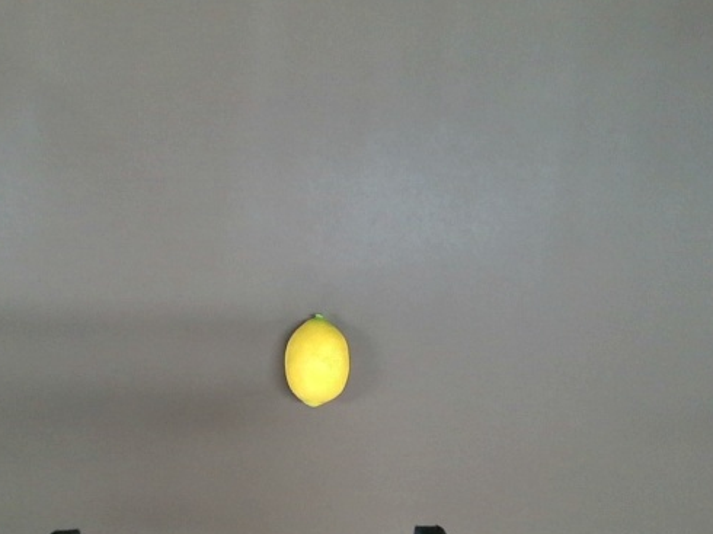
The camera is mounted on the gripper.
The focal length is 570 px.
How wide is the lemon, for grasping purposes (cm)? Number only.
7.4

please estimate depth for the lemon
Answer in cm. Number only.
55.7

